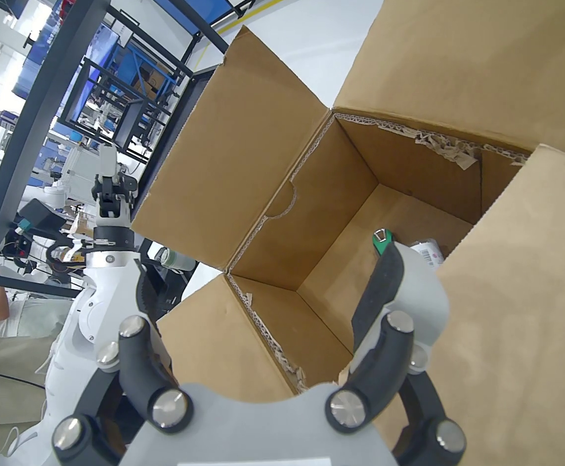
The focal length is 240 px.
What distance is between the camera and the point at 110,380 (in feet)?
0.235

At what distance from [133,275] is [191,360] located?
0.618 ft

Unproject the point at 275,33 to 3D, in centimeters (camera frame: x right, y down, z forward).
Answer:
(-7.0, -183.7, 220.0)

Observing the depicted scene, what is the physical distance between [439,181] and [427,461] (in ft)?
0.814

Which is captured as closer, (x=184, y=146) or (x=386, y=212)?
(x=184, y=146)

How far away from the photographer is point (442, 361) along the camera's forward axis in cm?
12.5

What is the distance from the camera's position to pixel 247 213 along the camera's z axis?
0.284 m

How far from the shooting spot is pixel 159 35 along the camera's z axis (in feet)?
11.117

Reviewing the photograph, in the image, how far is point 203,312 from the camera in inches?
10.63

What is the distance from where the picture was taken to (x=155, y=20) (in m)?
3.299

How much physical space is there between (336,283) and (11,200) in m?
0.815

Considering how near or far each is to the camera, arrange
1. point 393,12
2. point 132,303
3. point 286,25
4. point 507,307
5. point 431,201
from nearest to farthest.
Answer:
1. point 132,303
2. point 507,307
3. point 393,12
4. point 431,201
5. point 286,25

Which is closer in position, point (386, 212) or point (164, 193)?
point (164, 193)

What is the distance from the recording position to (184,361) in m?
0.243

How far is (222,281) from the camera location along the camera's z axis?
11.17 inches

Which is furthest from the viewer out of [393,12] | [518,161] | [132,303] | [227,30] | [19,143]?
[227,30]

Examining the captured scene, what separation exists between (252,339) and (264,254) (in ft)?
0.380

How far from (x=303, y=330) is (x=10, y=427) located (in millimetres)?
691

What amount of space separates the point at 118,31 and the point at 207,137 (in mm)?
4295

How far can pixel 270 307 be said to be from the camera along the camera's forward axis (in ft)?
0.935

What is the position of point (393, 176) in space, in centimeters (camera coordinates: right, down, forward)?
(14.1, -6.7, 31.7)

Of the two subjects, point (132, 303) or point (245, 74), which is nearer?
point (132, 303)

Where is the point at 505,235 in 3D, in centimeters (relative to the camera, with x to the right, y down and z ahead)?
(12.1, 0.2, 13.1)
